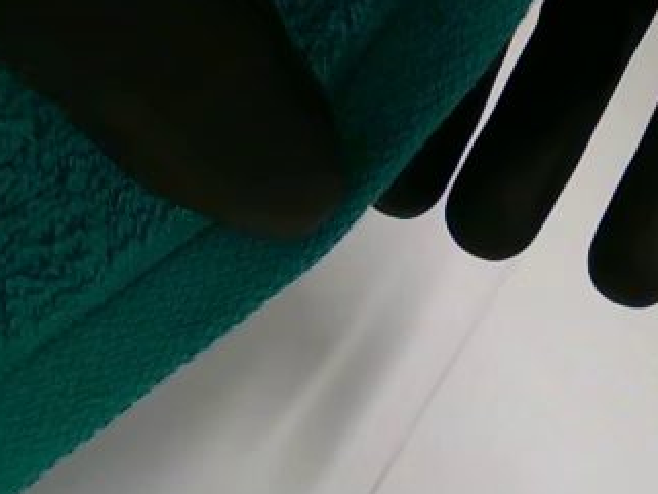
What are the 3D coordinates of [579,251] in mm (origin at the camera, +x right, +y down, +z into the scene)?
(112, 2, 356)

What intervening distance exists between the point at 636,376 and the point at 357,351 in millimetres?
168

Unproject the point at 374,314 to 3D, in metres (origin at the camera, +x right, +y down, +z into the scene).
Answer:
(0.014, 0.021, 0.253)

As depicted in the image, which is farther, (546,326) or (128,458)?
(546,326)

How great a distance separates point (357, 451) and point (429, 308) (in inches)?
2.52

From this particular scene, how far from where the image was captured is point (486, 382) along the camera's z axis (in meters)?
0.28

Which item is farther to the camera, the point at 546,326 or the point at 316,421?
the point at 546,326

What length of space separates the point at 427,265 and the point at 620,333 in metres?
0.12

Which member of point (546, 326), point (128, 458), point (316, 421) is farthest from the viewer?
point (546, 326)

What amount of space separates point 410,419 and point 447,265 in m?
0.07

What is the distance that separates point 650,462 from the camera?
12.91 inches

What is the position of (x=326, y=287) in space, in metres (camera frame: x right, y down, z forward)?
(0.000, 0.012, 0.244)

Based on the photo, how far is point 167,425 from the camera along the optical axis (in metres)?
0.19

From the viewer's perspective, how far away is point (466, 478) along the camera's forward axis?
0.823 ft

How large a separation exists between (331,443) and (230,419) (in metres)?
0.03

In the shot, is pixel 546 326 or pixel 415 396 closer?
pixel 415 396

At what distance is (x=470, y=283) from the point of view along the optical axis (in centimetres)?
29.2

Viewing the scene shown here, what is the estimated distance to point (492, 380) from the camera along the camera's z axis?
0.28 m

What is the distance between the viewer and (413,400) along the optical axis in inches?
9.81

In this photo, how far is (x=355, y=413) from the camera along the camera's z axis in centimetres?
23.2

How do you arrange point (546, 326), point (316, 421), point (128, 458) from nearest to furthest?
point (128, 458) < point (316, 421) < point (546, 326)

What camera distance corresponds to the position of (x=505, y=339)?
294 millimetres

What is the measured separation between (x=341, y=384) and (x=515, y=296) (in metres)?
0.10
